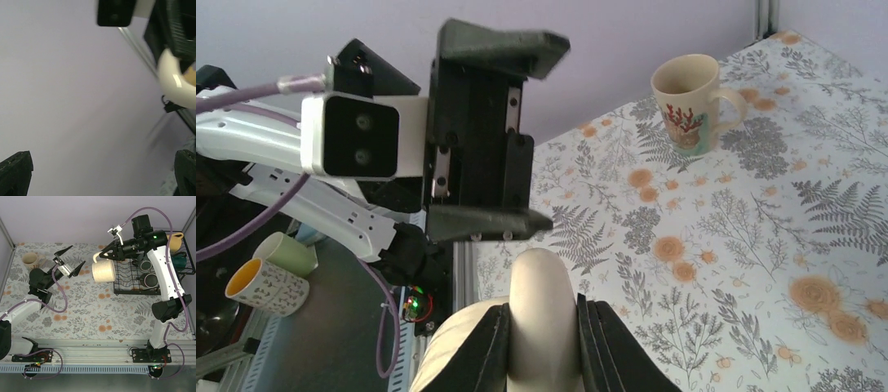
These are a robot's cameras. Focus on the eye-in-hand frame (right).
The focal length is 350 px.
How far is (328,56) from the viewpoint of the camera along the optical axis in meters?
0.627

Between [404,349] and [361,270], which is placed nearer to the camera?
[404,349]

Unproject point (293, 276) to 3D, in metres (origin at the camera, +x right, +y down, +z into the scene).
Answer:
(-0.559, 0.173, 0.775)

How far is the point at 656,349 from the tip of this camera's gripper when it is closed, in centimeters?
39.5

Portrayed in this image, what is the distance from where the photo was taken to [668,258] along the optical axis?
1.627ft

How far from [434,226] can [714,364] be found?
367 mm

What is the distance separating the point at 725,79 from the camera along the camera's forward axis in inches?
25.81

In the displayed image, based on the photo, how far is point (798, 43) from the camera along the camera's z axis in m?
0.632

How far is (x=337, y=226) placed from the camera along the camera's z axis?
1.571 ft

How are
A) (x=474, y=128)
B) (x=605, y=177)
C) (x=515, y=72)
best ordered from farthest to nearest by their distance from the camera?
1. (x=605, y=177)
2. (x=474, y=128)
3. (x=515, y=72)

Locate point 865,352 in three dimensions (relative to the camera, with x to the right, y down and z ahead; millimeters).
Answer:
(325, 154, 351)

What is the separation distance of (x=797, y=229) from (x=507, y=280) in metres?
0.426

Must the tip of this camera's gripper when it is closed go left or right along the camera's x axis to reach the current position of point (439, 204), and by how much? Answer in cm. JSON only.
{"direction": "left", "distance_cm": 6.3}

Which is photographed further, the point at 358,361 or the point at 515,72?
the point at 358,361

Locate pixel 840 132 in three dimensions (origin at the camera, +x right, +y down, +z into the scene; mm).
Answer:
(427, -95, 499)

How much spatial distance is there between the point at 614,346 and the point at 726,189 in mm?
524

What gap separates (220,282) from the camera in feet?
9.270

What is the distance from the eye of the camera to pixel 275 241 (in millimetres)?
793

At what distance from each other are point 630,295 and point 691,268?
0.088 m

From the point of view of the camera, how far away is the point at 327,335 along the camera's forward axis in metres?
0.685

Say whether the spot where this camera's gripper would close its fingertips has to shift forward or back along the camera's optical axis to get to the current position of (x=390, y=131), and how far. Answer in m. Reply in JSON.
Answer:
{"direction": "forward", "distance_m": 0.101}

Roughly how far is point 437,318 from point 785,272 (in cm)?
51.3

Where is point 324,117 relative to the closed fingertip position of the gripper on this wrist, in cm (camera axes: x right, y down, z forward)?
(-10.9, -7.4, 7.5)

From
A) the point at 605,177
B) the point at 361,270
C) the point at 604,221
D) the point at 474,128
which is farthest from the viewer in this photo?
the point at 361,270

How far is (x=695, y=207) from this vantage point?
525 mm

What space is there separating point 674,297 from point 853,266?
201 mm

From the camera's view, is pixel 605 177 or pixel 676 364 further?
pixel 605 177
